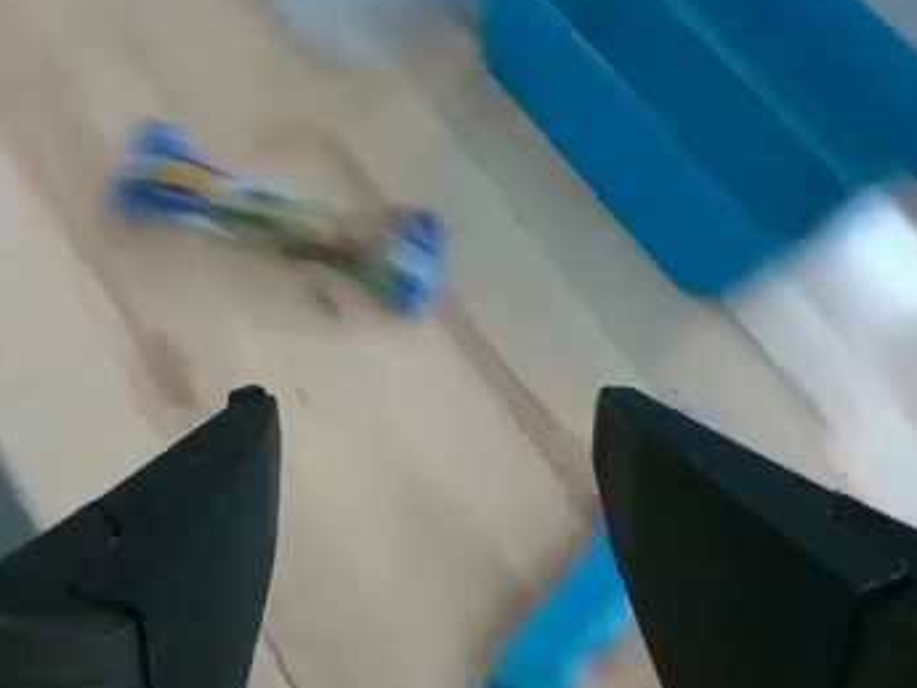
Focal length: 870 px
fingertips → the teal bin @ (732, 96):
36.8 centimeters
